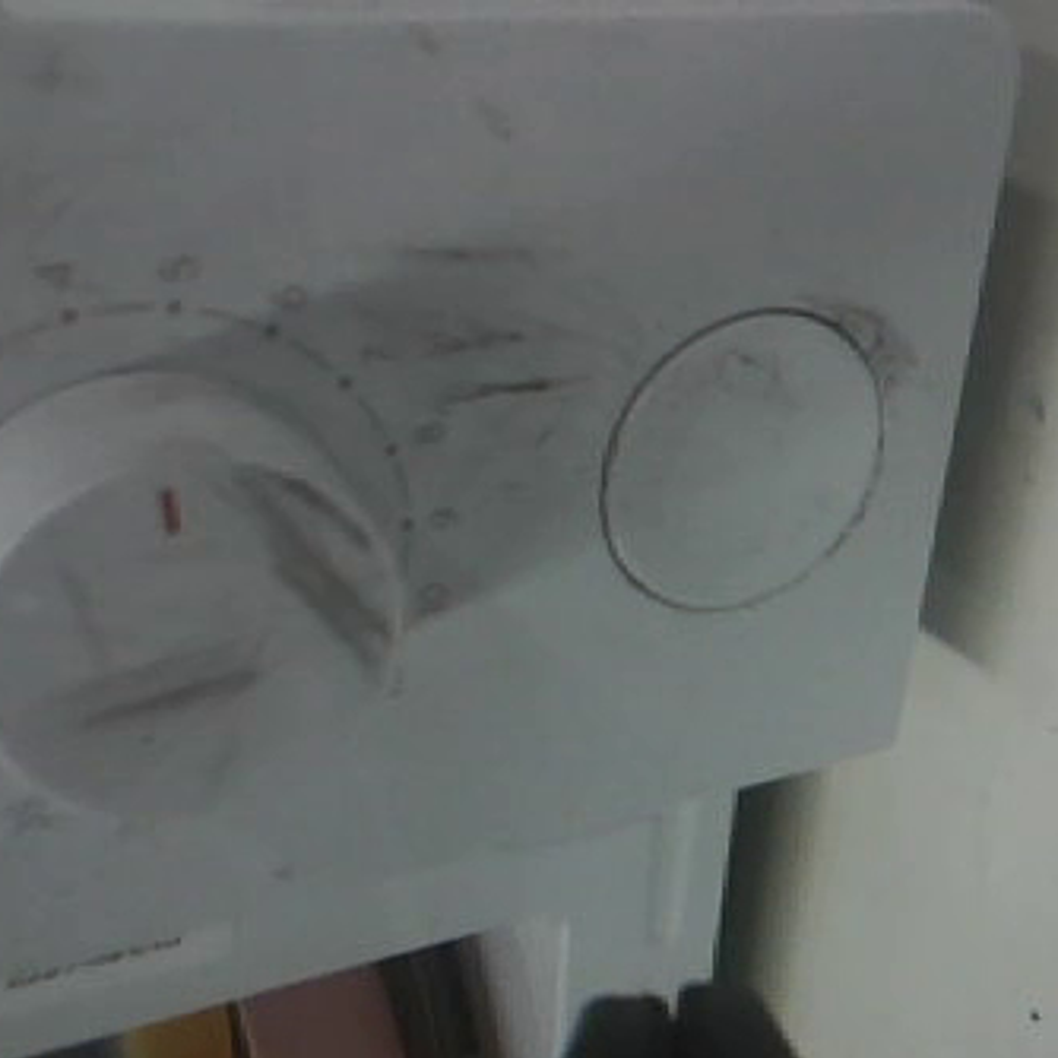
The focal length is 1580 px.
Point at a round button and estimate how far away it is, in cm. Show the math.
Position in the image: (742, 457)
Edges: (630, 573), (849, 353)
Span in pixels = √((849 − 630)² + (573 − 353)²) = 310 px
Real span ≈ 3.3 cm
Distance = focal length × real span ÷ span in pixels = 1580 × 3.3 ÷ 310 = 16.8 cm
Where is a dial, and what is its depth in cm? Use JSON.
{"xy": [159, 603], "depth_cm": 12.9}
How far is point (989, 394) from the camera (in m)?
0.20
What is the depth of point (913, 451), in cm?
18.2
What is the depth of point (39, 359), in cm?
13.0
